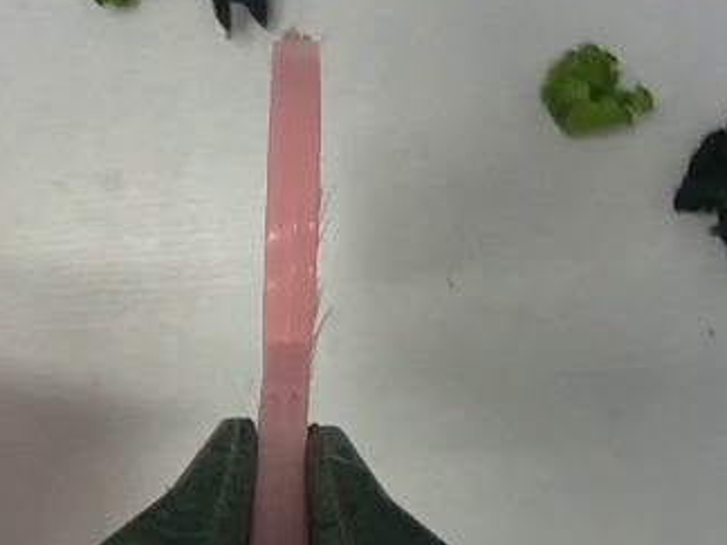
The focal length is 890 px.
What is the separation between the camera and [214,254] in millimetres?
394

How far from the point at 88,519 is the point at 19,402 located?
6.3 centimetres

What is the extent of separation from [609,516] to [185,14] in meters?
0.289

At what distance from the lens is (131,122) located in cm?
39.6

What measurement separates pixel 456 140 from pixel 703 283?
0.396 ft

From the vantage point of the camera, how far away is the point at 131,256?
39.6 centimetres

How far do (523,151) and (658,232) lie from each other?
66mm

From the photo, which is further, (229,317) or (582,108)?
(229,317)

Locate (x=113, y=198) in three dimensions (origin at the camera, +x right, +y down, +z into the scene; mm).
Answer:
(-114, -33, 396)

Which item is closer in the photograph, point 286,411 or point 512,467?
point 286,411

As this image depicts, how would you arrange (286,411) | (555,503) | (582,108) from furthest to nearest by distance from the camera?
(555,503) > (582,108) > (286,411)

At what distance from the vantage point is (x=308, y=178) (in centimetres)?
16.0

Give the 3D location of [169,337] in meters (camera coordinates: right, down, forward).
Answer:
(-0.088, 0.030, 0.395)

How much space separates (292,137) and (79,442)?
28.0 centimetres

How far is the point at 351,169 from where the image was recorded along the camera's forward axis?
0.391 m

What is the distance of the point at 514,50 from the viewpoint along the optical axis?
38.8 cm

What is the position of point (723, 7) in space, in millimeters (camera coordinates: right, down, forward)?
(149, -110, 385)

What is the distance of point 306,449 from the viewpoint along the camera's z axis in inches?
4.85

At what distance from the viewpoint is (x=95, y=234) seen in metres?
0.397

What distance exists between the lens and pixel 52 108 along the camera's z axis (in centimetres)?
39.8

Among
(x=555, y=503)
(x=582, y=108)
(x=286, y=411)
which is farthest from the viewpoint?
(x=555, y=503)

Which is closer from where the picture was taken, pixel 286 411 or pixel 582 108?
pixel 286 411

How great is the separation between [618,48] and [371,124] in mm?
108
